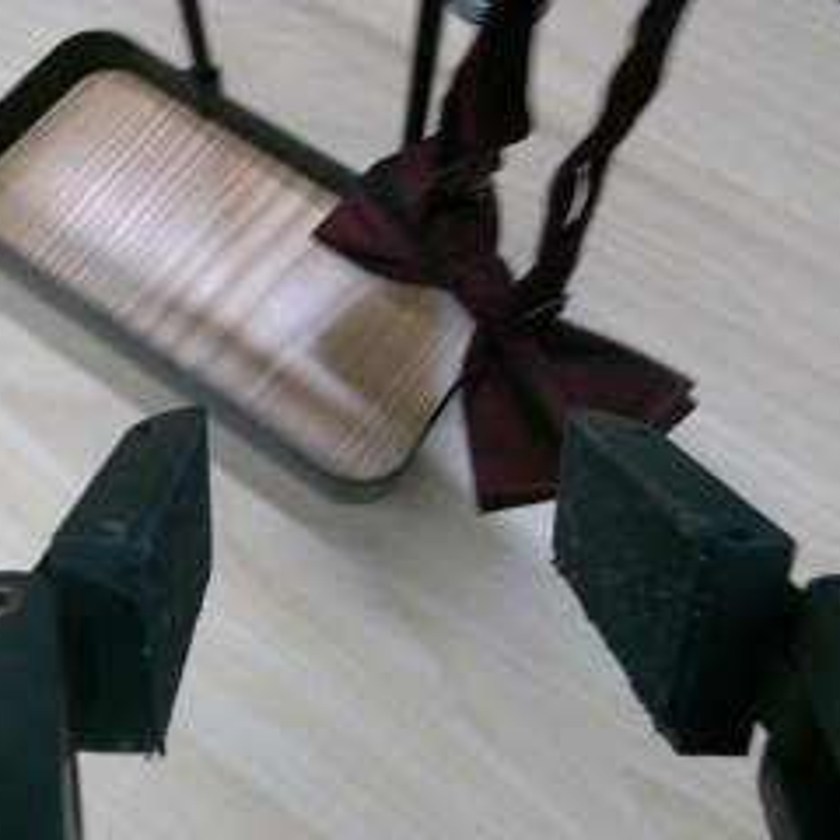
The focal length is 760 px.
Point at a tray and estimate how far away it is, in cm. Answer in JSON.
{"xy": [145, 201], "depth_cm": 29.1}
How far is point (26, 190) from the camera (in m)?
0.29
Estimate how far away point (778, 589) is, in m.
0.07
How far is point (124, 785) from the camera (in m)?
0.23
